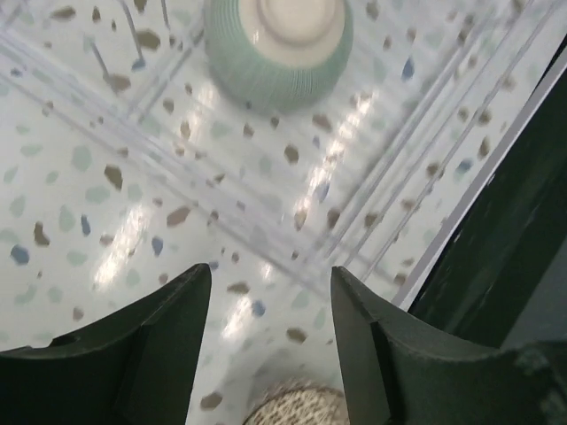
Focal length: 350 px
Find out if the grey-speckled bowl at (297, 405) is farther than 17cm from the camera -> Yes.
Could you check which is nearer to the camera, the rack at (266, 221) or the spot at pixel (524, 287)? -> Closer: the rack at (266, 221)
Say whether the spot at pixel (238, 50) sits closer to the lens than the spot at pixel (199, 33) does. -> Yes.
